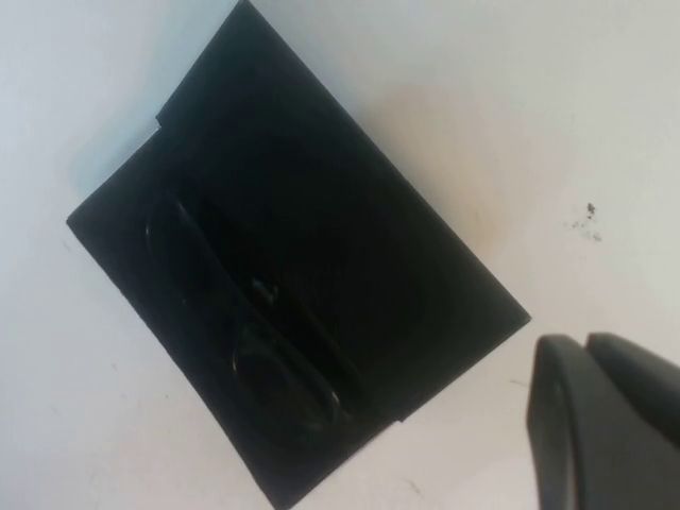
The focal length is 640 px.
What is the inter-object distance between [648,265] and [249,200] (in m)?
0.171

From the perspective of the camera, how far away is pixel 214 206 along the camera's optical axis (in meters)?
0.282

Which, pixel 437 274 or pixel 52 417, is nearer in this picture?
pixel 437 274

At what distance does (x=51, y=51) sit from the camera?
36.1 cm

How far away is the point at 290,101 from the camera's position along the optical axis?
26.2cm

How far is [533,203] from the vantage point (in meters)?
0.286

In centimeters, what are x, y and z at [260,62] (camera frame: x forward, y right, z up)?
(26.5, -2.9, 8.3)

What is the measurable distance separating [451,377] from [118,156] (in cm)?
21.2

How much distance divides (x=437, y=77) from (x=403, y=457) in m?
0.177

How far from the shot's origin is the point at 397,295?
0.832ft

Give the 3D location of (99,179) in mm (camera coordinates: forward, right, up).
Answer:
(345, -124, 45)

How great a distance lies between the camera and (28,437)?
1.109 feet

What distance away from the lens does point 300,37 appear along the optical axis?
32.3 centimetres

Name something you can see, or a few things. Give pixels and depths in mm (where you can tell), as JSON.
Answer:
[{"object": "glasses", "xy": [244, 329]}, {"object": "case", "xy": [352, 244], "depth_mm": 259}]

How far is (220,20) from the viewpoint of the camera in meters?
0.336

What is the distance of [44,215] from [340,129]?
18.8 cm

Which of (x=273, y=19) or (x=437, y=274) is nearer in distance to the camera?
(x=437, y=274)
